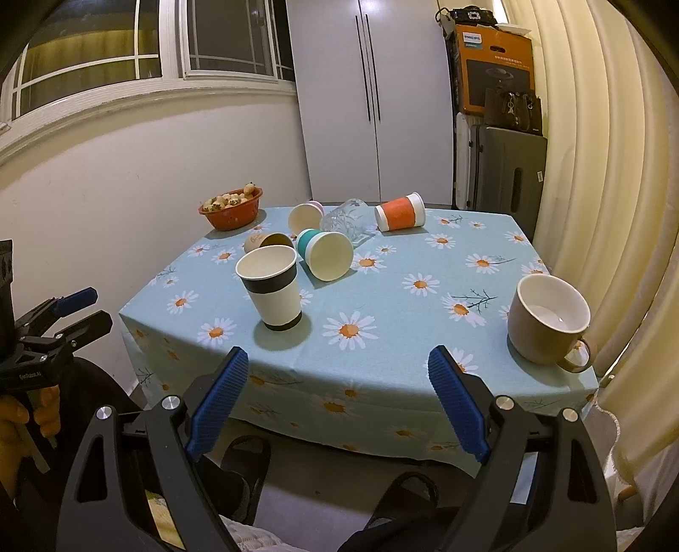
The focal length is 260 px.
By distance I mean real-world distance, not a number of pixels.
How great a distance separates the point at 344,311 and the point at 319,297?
49 mm

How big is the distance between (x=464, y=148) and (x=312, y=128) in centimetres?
99.5

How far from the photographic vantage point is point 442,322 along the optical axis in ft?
0.991

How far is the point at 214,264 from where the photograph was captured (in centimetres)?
49.8

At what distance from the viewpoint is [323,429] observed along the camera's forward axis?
35.4cm

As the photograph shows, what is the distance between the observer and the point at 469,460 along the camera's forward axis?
0.995 feet

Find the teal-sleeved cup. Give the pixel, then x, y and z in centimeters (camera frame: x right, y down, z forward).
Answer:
[324,253], at (-1.8, -4.2, 37.9)

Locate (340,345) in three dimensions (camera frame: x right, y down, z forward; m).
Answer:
(0.005, 0.072, 0.296)

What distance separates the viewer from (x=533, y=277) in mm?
242

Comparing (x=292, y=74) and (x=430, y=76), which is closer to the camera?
(x=430, y=76)

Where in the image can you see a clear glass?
(345, 218)

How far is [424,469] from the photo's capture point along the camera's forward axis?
18.45 inches

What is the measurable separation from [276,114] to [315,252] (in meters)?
1.374

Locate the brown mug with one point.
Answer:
(547, 319)

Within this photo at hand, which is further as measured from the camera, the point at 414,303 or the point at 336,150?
the point at 336,150

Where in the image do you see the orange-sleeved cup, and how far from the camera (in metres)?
(399, 212), 0.486 metres

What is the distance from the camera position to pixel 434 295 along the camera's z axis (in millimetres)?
345

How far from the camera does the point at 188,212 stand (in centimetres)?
85.7

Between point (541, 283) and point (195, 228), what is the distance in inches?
41.83

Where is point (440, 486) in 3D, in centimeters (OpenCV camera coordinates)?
(23.7, 46.3, 42.1)
